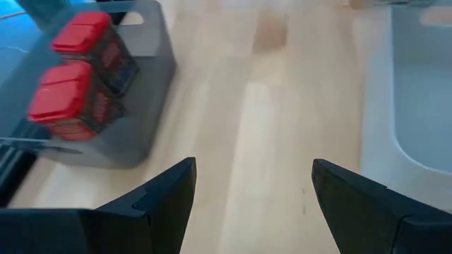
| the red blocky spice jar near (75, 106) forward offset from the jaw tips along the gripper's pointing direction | 10.2 cm |
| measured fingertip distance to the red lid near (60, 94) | 19.8 cm |
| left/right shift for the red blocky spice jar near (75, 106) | left by 14.8 cm |
